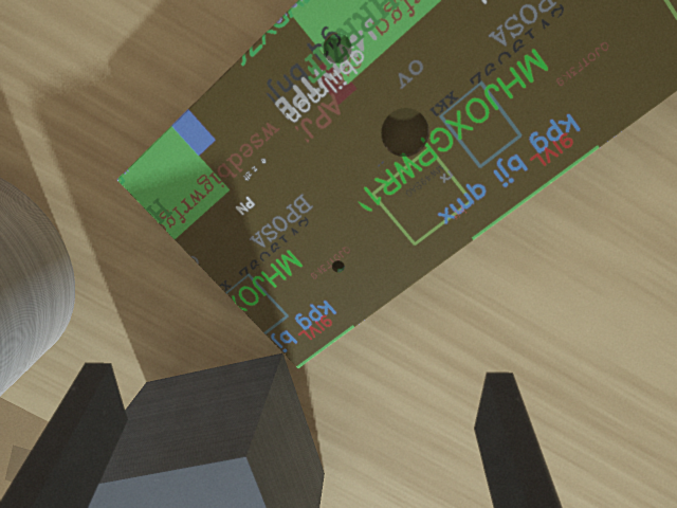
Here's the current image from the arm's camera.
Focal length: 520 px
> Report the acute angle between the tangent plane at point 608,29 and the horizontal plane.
~0°
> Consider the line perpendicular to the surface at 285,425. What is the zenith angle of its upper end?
~90°
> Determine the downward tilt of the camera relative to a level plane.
~71°
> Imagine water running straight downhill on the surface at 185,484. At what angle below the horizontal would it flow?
~0°
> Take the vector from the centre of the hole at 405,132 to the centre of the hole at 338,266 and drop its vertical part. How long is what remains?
~1.9 inches
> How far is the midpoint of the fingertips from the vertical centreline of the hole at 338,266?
~0.5 inches
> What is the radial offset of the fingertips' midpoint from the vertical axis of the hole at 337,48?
~3.2 inches
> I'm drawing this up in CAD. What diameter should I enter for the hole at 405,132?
~0.6 inches
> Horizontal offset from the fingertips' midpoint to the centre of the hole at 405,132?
~2.5 inches
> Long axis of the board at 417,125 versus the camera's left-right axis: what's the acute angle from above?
~41°
